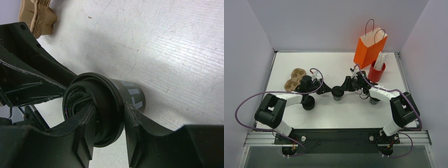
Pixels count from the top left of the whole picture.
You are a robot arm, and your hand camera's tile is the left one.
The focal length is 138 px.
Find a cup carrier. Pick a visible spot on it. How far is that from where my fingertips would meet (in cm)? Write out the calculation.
Where the fingertips would meet: pixel (108, 101), depth ≈ 14.9 cm
Cup carrier: pixel (38, 18), depth ≈ 33.5 cm
Ahead = object depth - fingertip depth = 33.5 - 14.9 = 18.6 cm
Right of the fingertips ≈ -17.5 cm
Down from the fingertips ≈ -18.0 cm
Straight-line distance = √(ahead² + right² + down²) = √(18.6² + (-17.5)² + (-18.0)²) = 31.2 cm
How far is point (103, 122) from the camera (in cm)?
13.2
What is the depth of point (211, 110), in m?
0.165
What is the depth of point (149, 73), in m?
0.215
